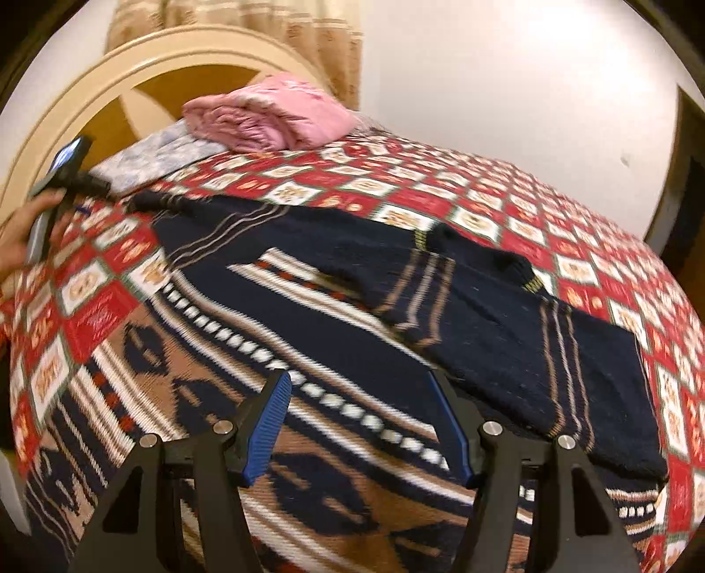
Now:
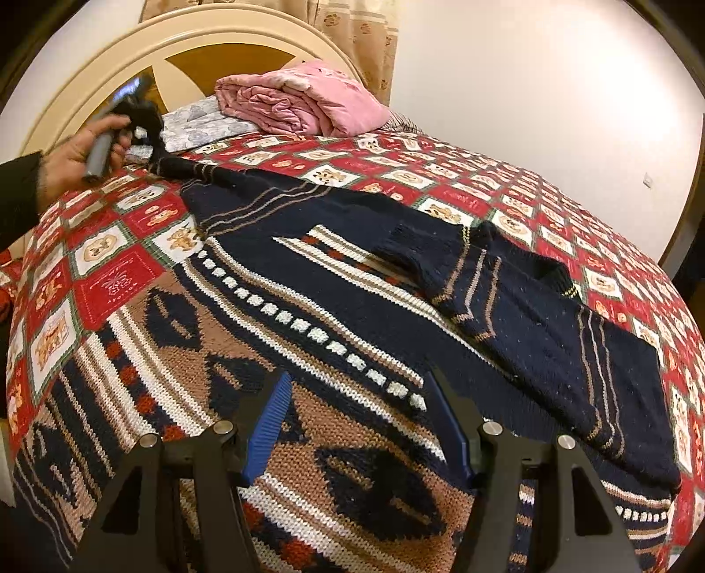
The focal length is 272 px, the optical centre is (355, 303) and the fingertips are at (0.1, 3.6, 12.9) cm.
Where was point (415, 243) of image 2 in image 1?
[359, 256]
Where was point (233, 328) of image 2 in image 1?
[193, 354]
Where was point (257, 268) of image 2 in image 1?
[214, 297]
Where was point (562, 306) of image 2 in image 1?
[522, 301]
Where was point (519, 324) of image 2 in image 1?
[469, 325]
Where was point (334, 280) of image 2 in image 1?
[281, 301]
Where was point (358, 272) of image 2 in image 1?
[305, 291]
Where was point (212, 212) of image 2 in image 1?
[178, 244]
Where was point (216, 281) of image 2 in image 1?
[180, 312]
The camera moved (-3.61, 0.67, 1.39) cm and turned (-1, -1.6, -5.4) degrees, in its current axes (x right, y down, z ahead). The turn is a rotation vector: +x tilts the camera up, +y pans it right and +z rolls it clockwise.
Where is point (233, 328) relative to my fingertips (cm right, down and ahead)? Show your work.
Match in image 1: (193, 354)
Lens distortion: too large to triangulate
Estimated depth ≈ 15.0 cm
Right of the camera ≈ -7.2 cm
Down from the camera ≈ 1.4 cm
Offset = (right, down, depth) - fingertips = (-7.2, 1.4, 15.0) - (0.1, 3.6, 12.9) = (-7.3, -2.2, 2.1) cm
Would closing now pinch that exact spot? no
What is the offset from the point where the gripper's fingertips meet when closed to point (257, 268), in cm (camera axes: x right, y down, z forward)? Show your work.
Match in image 1: (214, 297)
Lens distortion: too large to triangulate
Estimated depth ≈ 18.9 cm
Right of the camera ≈ -7.1 cm
Down from the camera ≈ -2.6 cm
Offset = (right, down, depth) - fingertips = (-7.1, -2.6, 18.9) - (0.1, 3.6, 12.9) = (-7.2, -6.2, 6.0) cm
Would closing now pinch that exact spot? no
